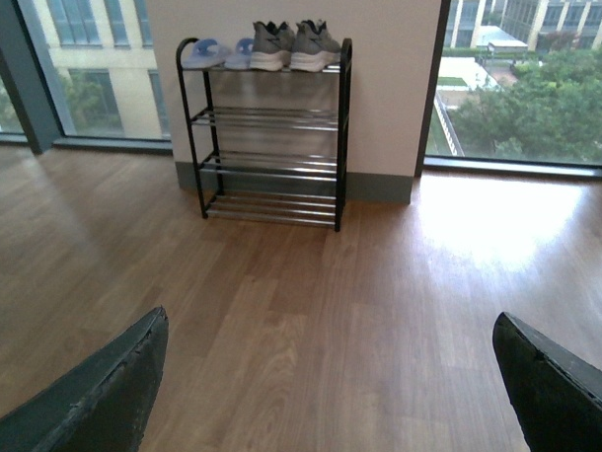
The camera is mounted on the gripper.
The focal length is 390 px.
Which is closest to the camera between the surface at 14,391 and the surface at 207,82? -> The surface at 14,391.
Which is closest to the camera between the surface at 115,265 and the surface at 364,329? -> The surface at 364,329.
Which is closest to the camera between the surface at 87,300 and the surface at 250,387? -> The surface at 250,387.
Which is closest to the camera between the surface at 568,60 and the slides @ 218,53? -> The slides @ 218,53.
